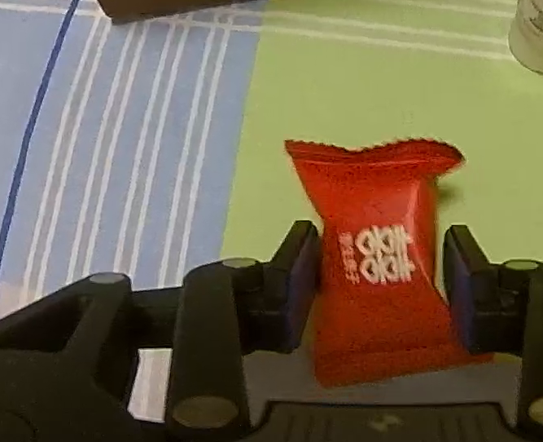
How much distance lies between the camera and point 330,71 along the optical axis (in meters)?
0.19

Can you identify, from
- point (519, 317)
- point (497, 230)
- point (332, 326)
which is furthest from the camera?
point (497, 230)

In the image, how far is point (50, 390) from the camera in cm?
7.0

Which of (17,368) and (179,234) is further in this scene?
(179,234)

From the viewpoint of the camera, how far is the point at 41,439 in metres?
0.06

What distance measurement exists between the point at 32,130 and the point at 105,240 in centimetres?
4.7

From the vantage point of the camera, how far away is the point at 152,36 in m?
0.20

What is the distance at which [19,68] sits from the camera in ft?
0.66

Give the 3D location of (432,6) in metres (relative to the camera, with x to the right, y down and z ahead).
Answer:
(0.055, -0.073, 0.194)

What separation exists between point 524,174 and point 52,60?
0.17 metres

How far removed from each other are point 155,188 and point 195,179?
1.3cm

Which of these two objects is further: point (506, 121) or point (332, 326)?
point (506, 121)

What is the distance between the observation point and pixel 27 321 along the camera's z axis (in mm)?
88

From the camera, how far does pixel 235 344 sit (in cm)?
8.3

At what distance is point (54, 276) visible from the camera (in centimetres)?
18.3

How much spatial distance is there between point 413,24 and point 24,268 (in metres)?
0.15

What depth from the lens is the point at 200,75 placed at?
0.20 metres

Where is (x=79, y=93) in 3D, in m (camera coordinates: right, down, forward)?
(-0.067, -0.040, 0.198)

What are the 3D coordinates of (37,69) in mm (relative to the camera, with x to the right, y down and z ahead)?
(-85, -49, 201)

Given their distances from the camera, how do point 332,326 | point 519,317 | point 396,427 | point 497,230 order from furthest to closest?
point 497,230 → point 332,326 → point 519,317 → point 396,427

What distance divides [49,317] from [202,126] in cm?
11.0

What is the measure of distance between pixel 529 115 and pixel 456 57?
1.23 inches

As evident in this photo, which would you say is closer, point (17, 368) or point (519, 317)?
point (17, 368)
